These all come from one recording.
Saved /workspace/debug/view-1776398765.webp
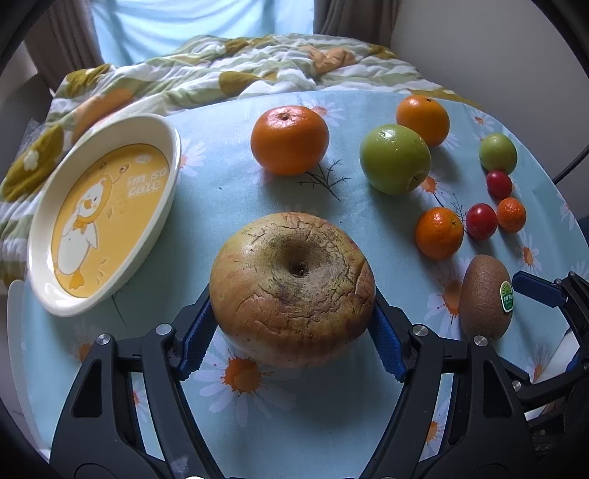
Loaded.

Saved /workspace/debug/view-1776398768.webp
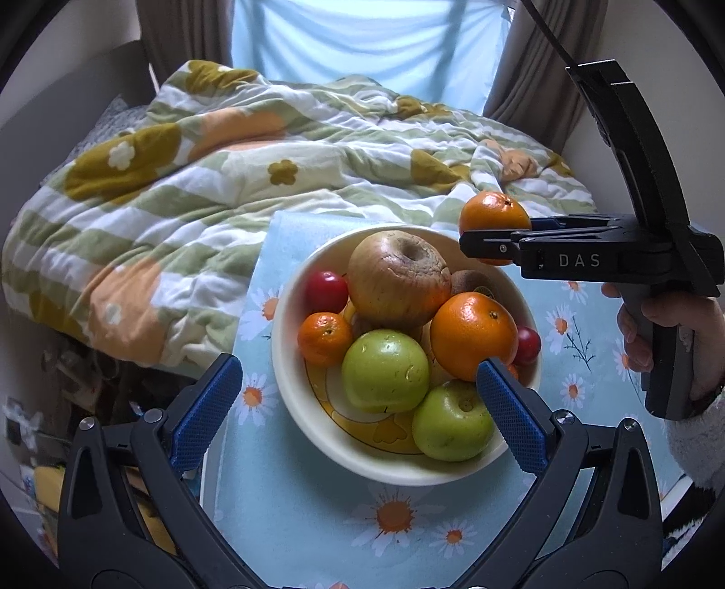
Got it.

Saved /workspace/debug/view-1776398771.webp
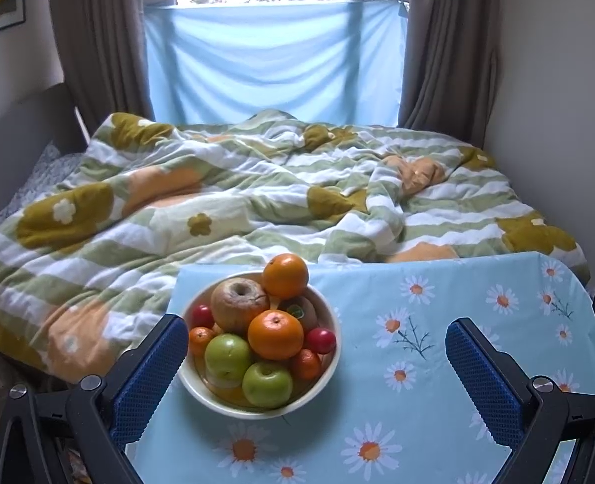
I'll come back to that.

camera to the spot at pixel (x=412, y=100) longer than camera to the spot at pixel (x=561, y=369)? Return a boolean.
true
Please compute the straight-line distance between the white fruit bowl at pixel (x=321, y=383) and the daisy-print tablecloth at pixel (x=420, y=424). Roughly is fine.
It's about 13 cm.
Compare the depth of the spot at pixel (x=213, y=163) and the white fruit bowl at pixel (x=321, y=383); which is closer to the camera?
Closer: the white fruit bowl at pixel (x=321, y=383)
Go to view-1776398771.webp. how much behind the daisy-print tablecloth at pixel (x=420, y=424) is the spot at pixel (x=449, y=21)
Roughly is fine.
69 cm more distance.
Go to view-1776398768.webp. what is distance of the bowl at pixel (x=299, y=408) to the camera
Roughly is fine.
That's 14 cm.
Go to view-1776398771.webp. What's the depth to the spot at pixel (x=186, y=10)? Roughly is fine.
110 cm.
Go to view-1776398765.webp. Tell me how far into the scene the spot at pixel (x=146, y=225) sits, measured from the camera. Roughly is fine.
It's about 14 cm away.
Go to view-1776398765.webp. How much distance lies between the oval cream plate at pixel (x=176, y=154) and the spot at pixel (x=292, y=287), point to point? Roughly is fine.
The distance is about 12 cm.
